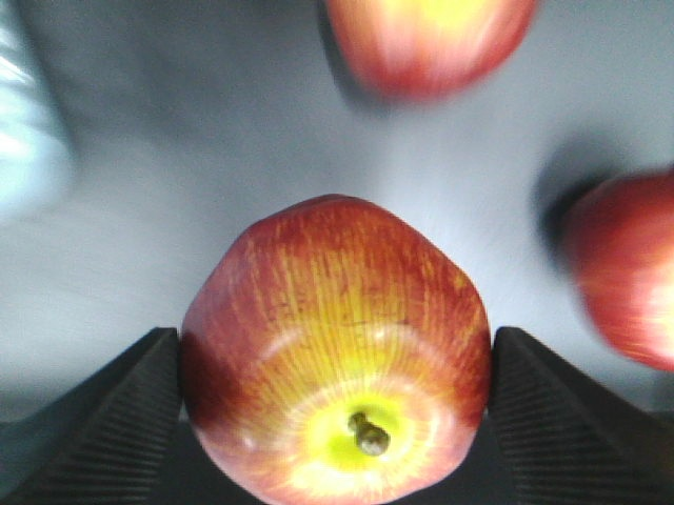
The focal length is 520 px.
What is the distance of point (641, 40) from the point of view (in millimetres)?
258

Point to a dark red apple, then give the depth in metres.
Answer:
[335,296], 0.100 metres

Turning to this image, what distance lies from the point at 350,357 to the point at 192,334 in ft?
0.126

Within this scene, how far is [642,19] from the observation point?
10.06 inches

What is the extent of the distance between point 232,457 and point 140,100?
0.220 metres

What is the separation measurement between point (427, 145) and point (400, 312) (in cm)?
18.8

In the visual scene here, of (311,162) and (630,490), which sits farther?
(311,162)

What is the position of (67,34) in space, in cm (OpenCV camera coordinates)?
(-13.1, -10.1, 26.0)

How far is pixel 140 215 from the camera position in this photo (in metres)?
0.292

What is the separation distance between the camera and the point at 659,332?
0.207m

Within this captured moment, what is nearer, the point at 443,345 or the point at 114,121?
the point at 443,345

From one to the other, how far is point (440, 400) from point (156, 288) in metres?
0.233

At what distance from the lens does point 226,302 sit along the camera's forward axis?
108 millimetres

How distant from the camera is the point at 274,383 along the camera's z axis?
0.322 ft

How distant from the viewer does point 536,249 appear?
0.281 metres

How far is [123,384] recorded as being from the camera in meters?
0.093

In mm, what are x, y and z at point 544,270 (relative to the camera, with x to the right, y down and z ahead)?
(114, 18, 283)

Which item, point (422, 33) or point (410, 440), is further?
point (422, 33)
